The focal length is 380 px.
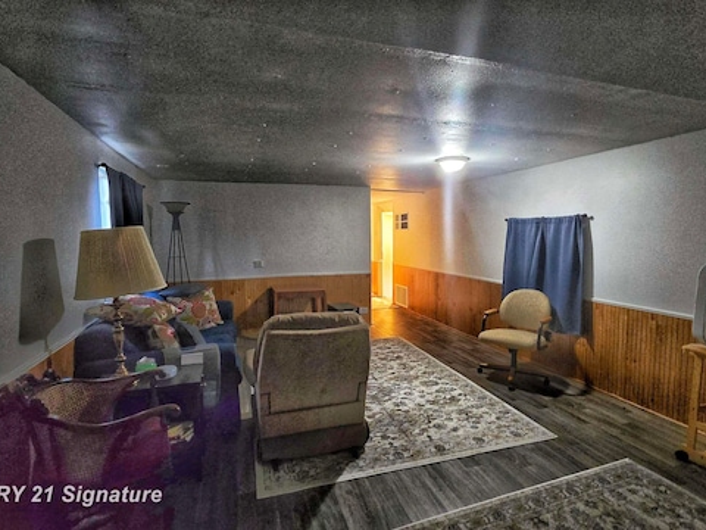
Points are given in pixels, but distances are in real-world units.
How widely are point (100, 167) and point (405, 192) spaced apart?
192 inches

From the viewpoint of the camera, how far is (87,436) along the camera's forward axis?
1.32 m

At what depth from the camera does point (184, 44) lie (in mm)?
1555

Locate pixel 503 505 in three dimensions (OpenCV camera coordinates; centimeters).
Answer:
(81, 129, 201)

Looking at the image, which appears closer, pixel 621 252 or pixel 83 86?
pixel 83 86

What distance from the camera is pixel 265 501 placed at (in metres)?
2.10

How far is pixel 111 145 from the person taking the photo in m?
3.26

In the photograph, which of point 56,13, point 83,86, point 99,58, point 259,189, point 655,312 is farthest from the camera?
point 259,189

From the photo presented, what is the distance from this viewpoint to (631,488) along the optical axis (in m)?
2.12

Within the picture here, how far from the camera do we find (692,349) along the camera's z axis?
239cm

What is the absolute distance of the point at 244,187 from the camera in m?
5.66

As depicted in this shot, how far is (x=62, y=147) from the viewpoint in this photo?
2.35 m

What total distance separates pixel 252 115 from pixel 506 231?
341 centimetres

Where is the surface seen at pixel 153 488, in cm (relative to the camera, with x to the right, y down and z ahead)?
(-104, 117, 202)

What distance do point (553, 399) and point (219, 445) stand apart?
9.15ft

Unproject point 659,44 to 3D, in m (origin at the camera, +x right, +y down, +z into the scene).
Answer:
(1.25, -0.89, 1.50)

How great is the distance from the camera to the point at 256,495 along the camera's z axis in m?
2.14

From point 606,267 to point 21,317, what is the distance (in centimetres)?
433

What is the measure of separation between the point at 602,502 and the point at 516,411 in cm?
106

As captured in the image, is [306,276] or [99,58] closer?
[99,58]

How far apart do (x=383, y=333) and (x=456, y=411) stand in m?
2.61

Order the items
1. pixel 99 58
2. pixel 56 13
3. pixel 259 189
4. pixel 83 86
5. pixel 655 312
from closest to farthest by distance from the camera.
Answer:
pixel 56 13, pixel 99 58, pixel 83 86, pixel 655 312, pixel 259 189

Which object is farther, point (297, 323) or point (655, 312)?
point (655, 312)
